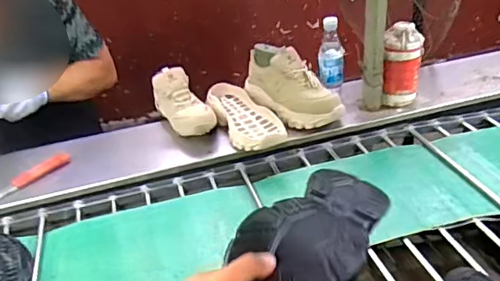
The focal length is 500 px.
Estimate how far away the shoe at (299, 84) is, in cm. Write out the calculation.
Edge pixels: (254, 44), (330, 123)
Real size parallel to the image plane ~ 27.2 cm
Size in the image = sqrt((330 - 254)**2 + (123 - 44)**2) = 110 px
Depth = focal length * real size / size in the image = 500 * 27.2 / 110 = 123.6 cm
